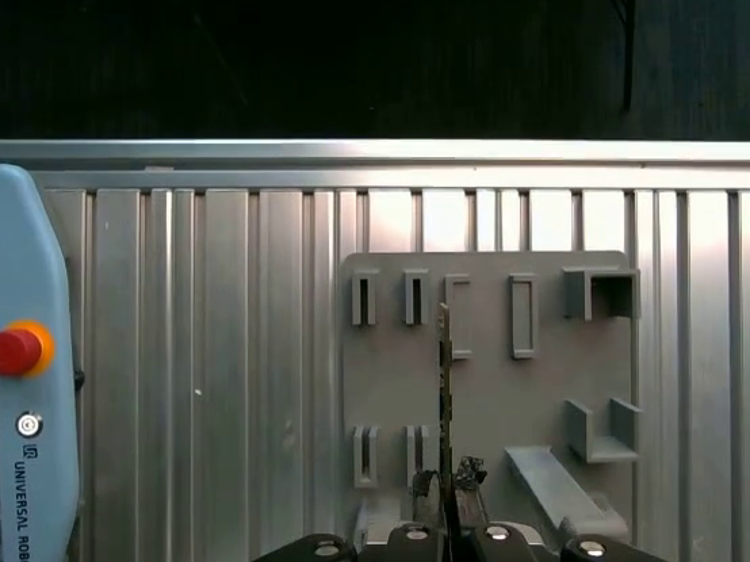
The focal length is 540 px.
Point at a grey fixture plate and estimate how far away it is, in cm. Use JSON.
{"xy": [486, 386], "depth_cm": 38.3}
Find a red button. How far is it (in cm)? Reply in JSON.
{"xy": [11, 351], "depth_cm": 32.8}
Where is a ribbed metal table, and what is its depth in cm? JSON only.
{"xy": [222, 346], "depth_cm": 38.6}
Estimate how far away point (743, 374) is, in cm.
39.5
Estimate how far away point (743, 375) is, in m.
0.40
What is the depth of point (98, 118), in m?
1.20
